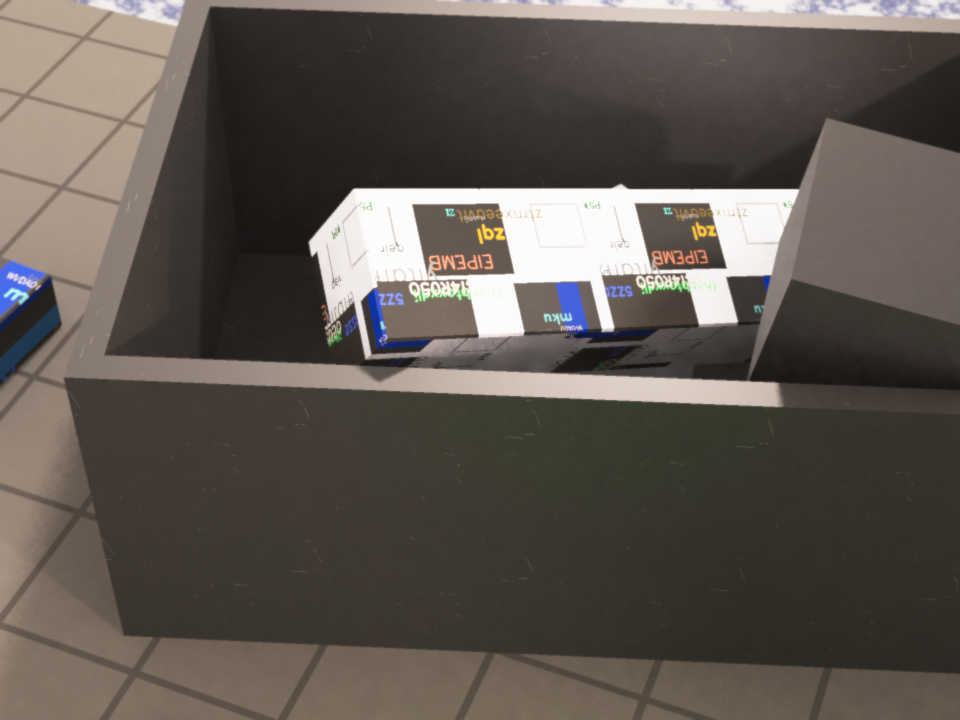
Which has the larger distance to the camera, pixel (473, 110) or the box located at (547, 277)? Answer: My answer is pixel (473, 110).
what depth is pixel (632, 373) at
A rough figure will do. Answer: I'd say 59 centimetres.
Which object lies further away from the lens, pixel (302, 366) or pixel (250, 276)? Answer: That's pixel (250, 276).
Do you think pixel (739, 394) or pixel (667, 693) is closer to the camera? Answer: Pixel (739, 394) is closer to the camera.
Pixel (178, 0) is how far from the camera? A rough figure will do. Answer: Around 241 centimetres.
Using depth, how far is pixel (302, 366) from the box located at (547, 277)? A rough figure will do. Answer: About 8 centimetres, straight-line.
